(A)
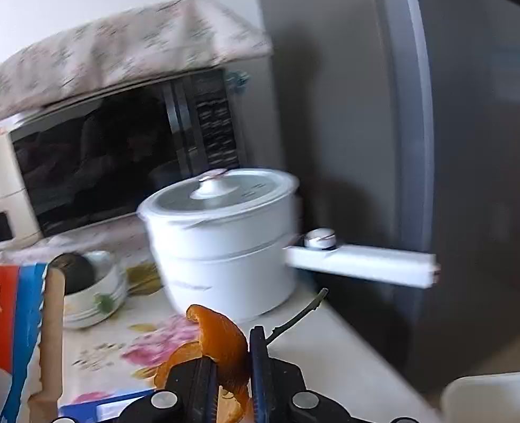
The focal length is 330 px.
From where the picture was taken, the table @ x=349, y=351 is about thirty-nine centimetres away.
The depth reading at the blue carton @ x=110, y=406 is twenty-six centimetres.
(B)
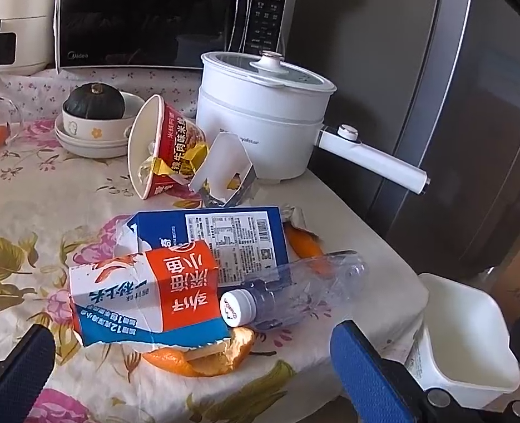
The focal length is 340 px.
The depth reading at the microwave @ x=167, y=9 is fifty-seven centimetres.
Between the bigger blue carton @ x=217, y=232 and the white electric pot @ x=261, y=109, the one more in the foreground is the bigger blue carton.
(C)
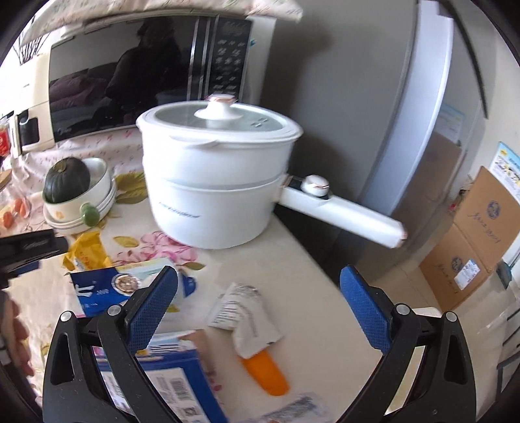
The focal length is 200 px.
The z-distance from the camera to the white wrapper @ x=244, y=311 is twenty centimetres.
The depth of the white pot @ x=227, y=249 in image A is forty-two centimetres.
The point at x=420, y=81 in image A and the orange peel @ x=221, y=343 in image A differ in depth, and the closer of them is the orange peel @ x=221, y=343 in image A.
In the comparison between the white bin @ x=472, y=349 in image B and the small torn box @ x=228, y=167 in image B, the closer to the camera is the small torn box.
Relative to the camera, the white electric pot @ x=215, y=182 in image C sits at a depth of twenty-two centimetres.
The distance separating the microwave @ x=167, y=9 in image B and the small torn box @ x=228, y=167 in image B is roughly forty-three centimetres.
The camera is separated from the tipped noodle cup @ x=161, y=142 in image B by forty-four centimetres.
